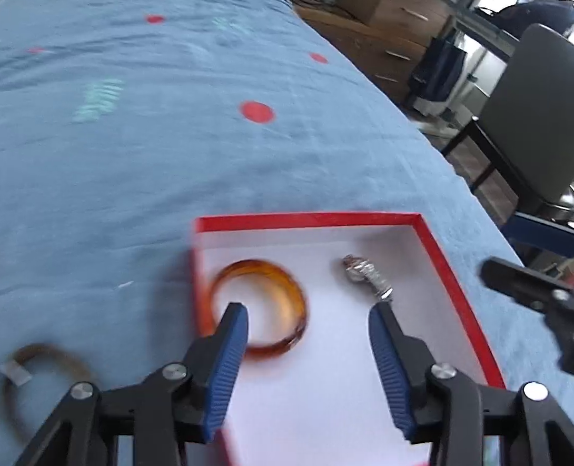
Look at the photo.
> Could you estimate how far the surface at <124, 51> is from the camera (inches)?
15.9 inches
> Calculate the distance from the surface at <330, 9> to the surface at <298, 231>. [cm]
157.0 centimeters
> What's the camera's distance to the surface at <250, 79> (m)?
0.440 meters
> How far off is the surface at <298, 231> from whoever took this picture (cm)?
26.4 centimeters
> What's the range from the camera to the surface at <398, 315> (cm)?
25.6 centimeters
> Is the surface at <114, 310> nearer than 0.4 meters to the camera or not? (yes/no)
yes
